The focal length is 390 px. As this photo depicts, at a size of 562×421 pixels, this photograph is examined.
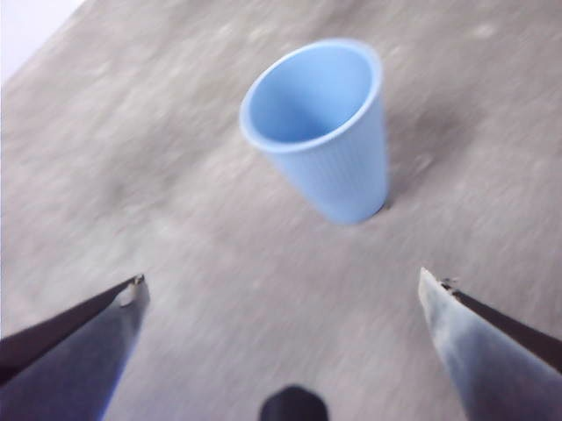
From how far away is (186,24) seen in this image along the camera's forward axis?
22.12 inches

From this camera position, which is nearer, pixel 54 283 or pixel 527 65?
pixel 527 65

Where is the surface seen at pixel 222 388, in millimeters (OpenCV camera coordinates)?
(-44, 122, 269)

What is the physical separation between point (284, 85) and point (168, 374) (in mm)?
222

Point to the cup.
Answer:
(321, 132)

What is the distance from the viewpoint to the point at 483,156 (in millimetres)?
285

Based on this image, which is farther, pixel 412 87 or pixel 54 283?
pixel 54 283

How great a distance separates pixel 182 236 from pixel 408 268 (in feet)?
0.655

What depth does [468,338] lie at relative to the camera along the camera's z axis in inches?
4.14

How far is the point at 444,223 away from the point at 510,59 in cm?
15.7

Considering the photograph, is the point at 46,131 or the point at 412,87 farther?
the point at 46,131

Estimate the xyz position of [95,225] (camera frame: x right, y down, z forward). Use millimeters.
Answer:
(-198, 17, 410)

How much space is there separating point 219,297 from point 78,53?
22.03 inches

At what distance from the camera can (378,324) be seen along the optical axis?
252mm

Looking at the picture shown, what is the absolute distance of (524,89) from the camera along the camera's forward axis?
0.983 ft

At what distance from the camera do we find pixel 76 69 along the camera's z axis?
623 millimetres

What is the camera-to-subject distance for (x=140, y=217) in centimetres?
39.1

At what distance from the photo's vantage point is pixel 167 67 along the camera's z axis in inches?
20.42
